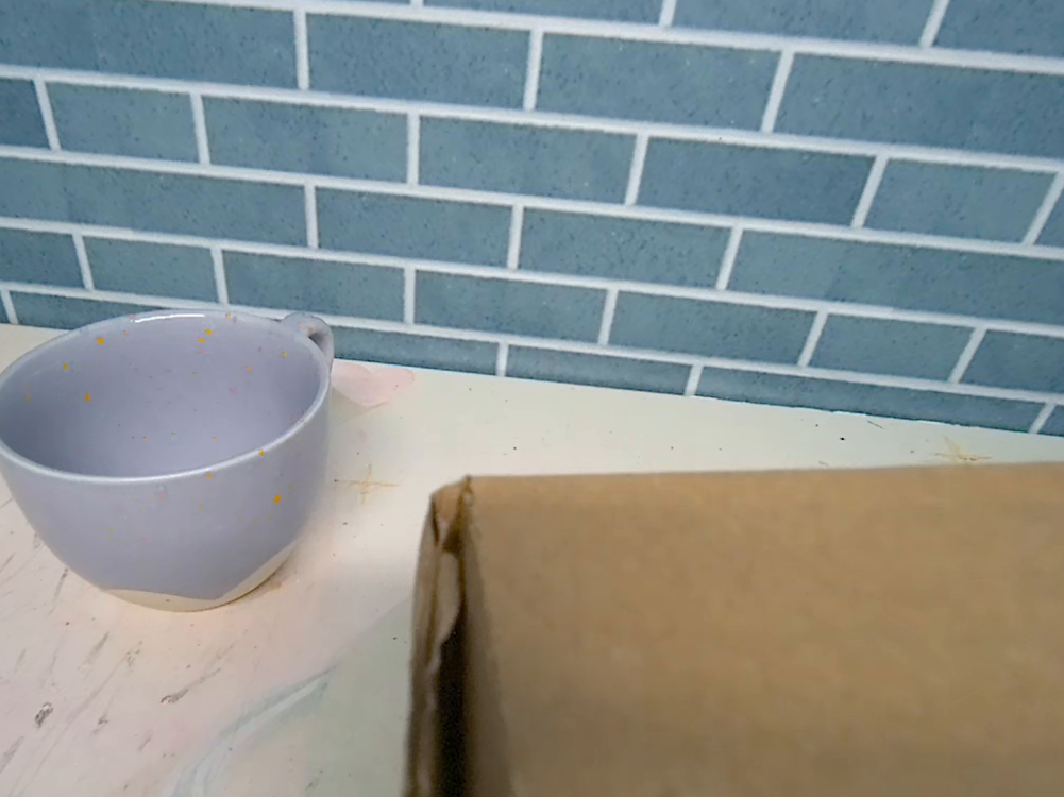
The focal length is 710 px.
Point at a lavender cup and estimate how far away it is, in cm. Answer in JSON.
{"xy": [151, 423], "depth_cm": 32.4}
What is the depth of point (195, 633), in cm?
28.1
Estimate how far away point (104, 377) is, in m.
0.305
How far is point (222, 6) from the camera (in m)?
0.383
